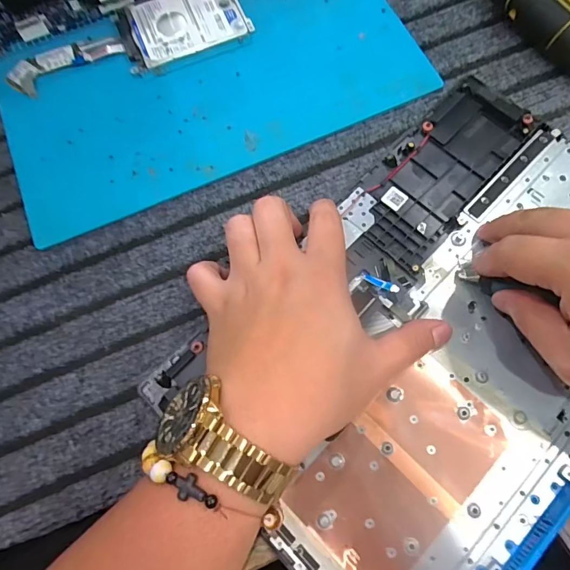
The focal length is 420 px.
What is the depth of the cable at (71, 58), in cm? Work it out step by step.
Endpoints: (12, 87), (116, 37)
True span ≈ 10.1 cm
Span in the image = √((116 - 12)² + (87 - 37)²) = 115 px
Distance = focal length · true span / span in the image = 420 · 10.1 / 115 = 36.9 cm
